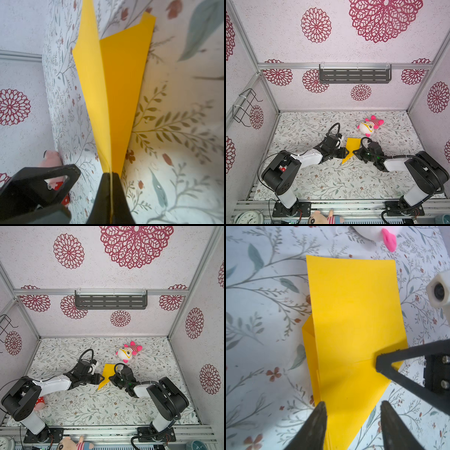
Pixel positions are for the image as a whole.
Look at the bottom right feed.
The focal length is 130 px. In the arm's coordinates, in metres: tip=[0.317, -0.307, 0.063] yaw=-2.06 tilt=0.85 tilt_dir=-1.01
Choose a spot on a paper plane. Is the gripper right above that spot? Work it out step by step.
Paper plane: pixel (353, 313)
Where the gripper would land: (339, 402)
Offset right in the picture ≈ 0.007 m
Offset up in the picture ≈ 0.080 m
Picture right, in the arm's axes = (cos(yaw), sin(yaw)) = (cos(-2.06), sin(-2.06)) = (-0.470, -0.883)
Picture up, in the arm's axes = (-sin(yaw), cos(yaw)) = (0.883, -0.470)
Move = offset right × picture right + offset up × picture up = 0.007 × (-0.470, -0.883) + 0.080 × (0.883, -0.470) = (0.067, -0.044) m
New position = tip + move = (0.317, -0.307) + (0.067, -0.044) = (0.384, -0.351) m
Distance to move = √(0.067² + (-0.044)²) = 0.080 m
Lined up (within 0.02 m)? 0.080 ≥ 0.02, so no
